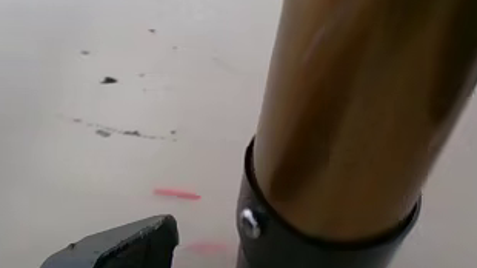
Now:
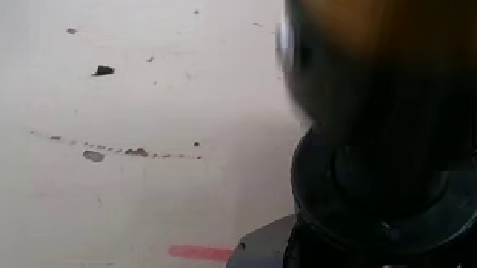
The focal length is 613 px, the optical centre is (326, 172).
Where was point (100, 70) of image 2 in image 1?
[107, 79]
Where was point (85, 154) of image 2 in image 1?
[97, 132]
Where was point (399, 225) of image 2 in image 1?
moved
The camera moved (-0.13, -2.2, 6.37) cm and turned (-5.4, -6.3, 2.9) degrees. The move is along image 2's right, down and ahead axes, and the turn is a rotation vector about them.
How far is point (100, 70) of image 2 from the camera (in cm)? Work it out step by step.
Same point in image 1: (107, 79)
Lens distortion: small
Without the rotation = (107, 79) rotated by (5.4, 6.3, -2.9) degrees = (172, 32)
Disparity in x = 172 - 100 = 72 px
Pixels from centre = 172 - 326 = -154 px
Depth = (focal length × move right - pixels from centre × move ahead) / disparity = (613 × (-0.13) - (-154) × 6.37) / 72 = (-79.69 - (-980.98)) / 72 = 901.29 / 72 = 12.5 cm
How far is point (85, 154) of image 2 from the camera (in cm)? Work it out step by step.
Same point in image 1: (97, 132)
Lens distortion: small
Without the rotation = (97, 132) rotated by (5.4, 6.3, -2.9) degrees = (166, 86)
Disparity in x = 166 - 85 = 81 px
Pixels from centre = 166 - 326 = -160 px
Depth = (focal length × move right - pixels from centre × move ahead) / disparity = (613 × (-0.13) - (-160) × 6.37) / 81 = (-79.69 - (-1019.2)) / 81 = 939.51 / 81 = 11.6 cm
